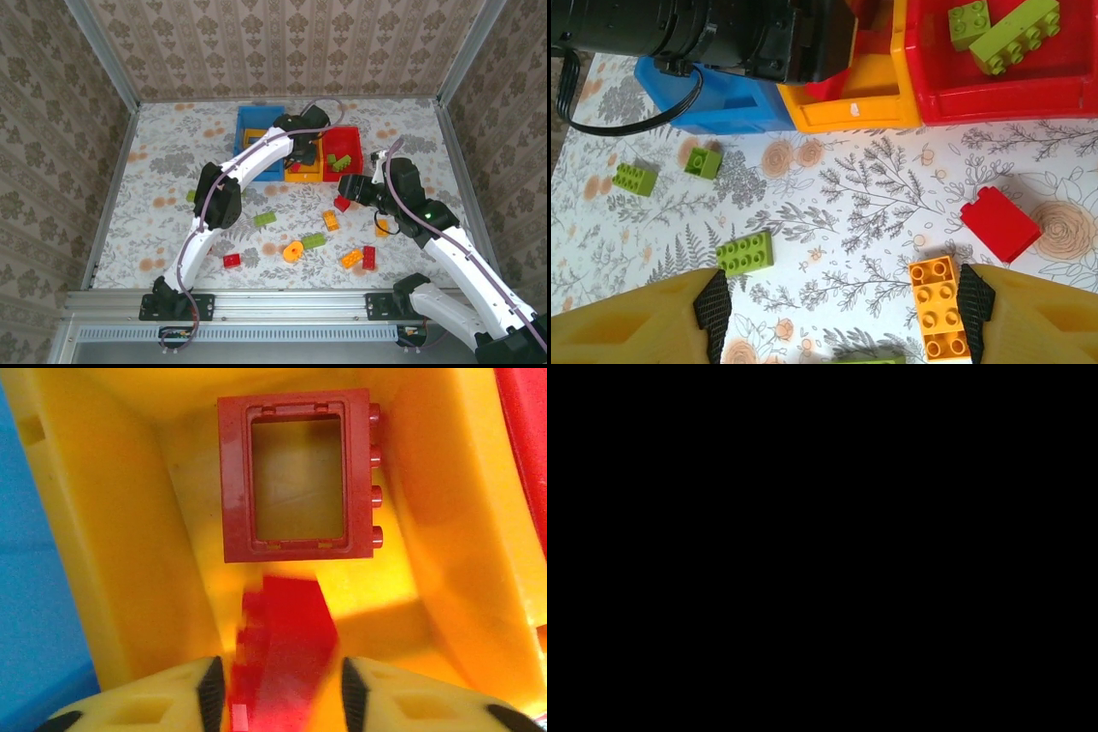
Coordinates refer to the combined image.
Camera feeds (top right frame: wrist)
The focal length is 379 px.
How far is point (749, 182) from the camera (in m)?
0.406
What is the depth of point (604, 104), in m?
0.631
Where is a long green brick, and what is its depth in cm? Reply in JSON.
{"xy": [1014, 30], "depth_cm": 27.2}
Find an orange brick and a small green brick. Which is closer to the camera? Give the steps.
Orange brick: at (942, 296), depth ≈ 25.4 cm
Small green brick: at (969, 22), depth ≈ 30.5 cm
Depths: 25.4 < 30.5
Closer to the camera: orange brick
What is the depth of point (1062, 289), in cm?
7.4
